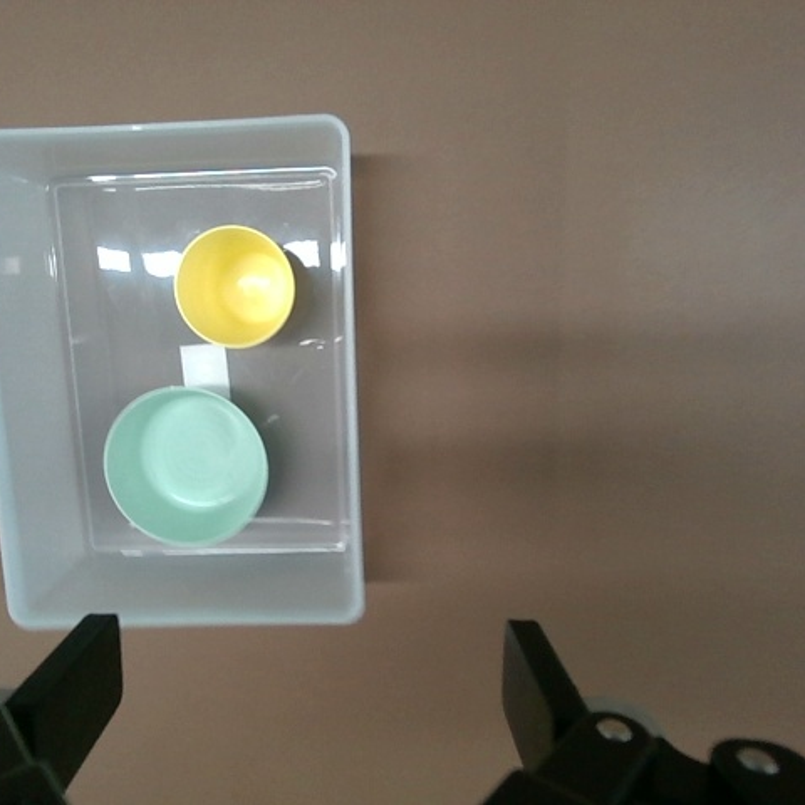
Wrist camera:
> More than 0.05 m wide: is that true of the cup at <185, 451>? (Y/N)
Y
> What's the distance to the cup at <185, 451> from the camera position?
Approximately 51.6 cm
